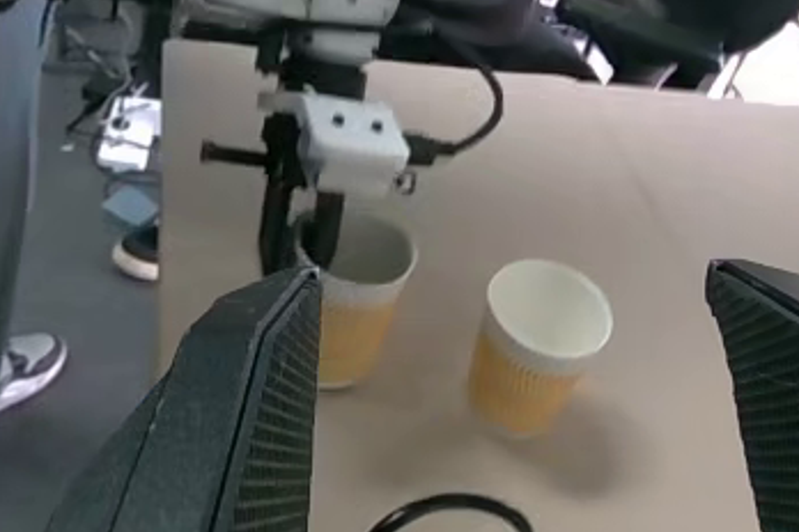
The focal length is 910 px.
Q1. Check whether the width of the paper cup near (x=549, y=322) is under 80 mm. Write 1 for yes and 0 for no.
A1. 1

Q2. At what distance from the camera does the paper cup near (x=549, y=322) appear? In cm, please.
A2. Around 50.4 cm

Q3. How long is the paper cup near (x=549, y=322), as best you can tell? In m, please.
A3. Around 0.096 m

